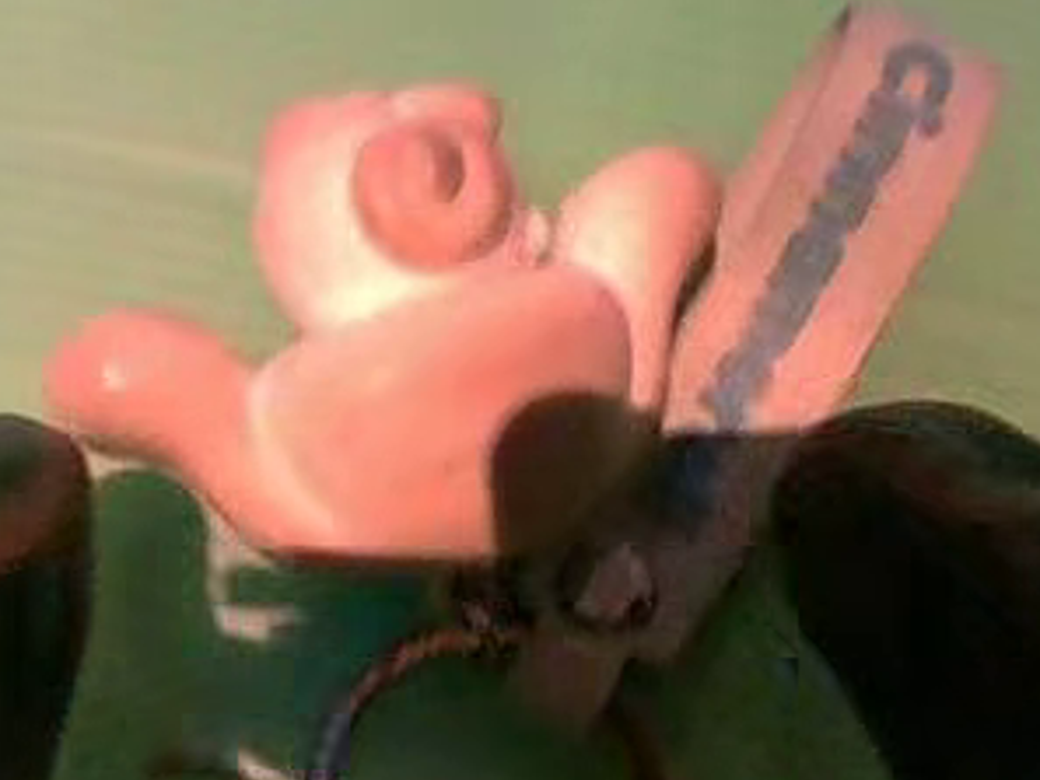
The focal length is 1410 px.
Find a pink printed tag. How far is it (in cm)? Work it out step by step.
Position in the image: (828, 211)
Opposite edges: (547, 711), (933, 33)
Size in the image = √((933 - 547)² + (711 - 33)²) = 780 px
True size ≈ 6.0 cm
Depth = focal length × true size / size in the image = 1410 × 6.0 / 780 = 10.8 cm
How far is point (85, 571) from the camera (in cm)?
9.9
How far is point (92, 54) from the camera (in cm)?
13.4
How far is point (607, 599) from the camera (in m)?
0.105
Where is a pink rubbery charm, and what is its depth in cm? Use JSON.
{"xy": [390, 341], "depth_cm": 9.4}
